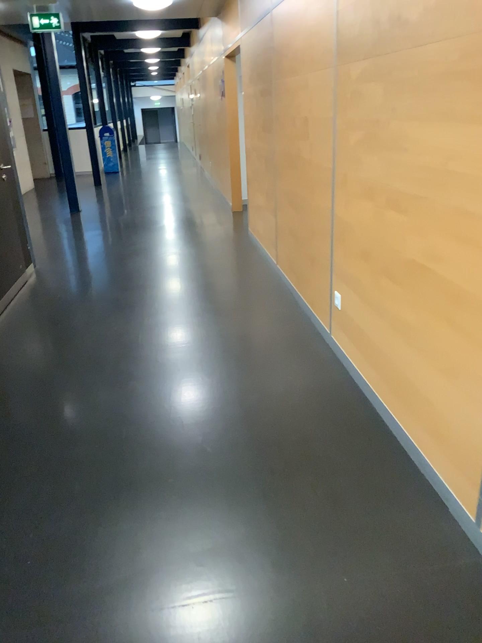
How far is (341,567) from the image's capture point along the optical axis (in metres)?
1.71

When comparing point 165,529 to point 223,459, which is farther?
point 223,459

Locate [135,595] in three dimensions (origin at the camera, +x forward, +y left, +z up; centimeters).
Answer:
(165, 32, -87)

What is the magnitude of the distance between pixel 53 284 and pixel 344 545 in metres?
3.69

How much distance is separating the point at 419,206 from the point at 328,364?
51.0 inches

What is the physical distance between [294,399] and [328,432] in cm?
33

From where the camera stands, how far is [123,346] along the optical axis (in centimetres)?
340

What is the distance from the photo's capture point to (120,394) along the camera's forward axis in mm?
2828

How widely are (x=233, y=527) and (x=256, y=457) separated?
42cm

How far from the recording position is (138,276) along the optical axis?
4.78m

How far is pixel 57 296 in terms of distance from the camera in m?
4.39

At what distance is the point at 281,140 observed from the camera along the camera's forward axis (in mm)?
4031

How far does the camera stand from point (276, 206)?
14.5 ft

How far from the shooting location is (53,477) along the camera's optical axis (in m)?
2.20

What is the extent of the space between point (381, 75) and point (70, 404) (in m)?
2.12

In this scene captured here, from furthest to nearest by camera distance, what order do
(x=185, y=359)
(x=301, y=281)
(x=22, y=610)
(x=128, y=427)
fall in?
(x=301, y=281)
(x=185, y=359)
(x=128, y=427)
(x=22, y=610)

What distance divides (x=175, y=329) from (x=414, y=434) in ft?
6.22

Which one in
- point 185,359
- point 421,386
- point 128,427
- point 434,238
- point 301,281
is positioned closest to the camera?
point 434,238

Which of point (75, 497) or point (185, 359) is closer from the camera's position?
point (75, 497)

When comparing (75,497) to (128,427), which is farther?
(128,427)

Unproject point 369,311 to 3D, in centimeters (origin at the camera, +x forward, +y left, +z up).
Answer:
(257, -62, 1)

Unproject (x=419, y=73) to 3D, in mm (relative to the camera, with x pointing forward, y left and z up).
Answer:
(1841, -620, 835)

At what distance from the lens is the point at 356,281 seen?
107 inches
